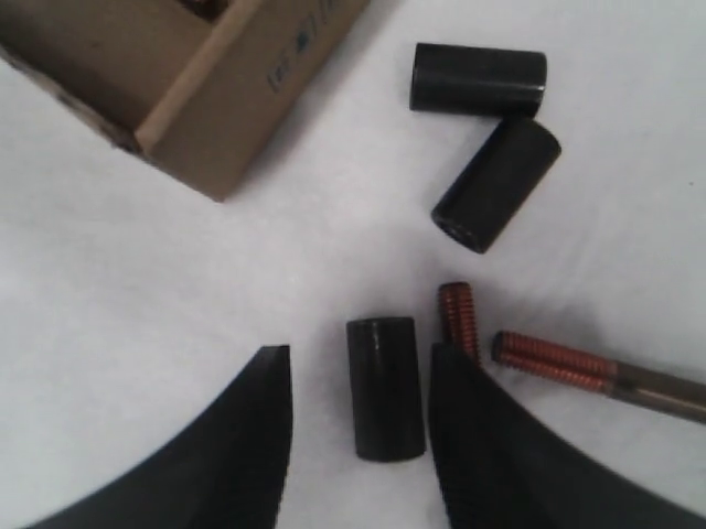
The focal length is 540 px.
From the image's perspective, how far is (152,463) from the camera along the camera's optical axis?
0.239 feet

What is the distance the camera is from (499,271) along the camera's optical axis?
141 mm

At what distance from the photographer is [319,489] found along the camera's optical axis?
136mm

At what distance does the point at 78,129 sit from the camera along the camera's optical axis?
14.7 centimetres

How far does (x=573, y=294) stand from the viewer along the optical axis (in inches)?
5.58

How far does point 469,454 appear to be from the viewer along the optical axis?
0.287 ft

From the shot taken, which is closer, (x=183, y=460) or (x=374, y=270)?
(x=183, y=460)

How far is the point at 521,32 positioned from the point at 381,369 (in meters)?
0.099

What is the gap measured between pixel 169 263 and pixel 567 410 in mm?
108

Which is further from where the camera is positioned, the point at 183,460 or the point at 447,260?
the point at 447,260

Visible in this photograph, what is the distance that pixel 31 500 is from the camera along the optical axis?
0.448ft

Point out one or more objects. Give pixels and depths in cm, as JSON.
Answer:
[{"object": "black sleeve", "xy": [387, 389], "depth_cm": 12.2}]

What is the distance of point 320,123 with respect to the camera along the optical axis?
146 mm

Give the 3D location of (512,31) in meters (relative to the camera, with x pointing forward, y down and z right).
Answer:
(0.150, -0.057, 0.043)

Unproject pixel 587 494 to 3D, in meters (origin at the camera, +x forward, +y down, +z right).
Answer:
(0.065, 0.030, 0.028)

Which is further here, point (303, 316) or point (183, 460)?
point (303, 316)

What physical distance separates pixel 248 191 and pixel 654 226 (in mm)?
107

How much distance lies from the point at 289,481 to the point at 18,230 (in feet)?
0.315
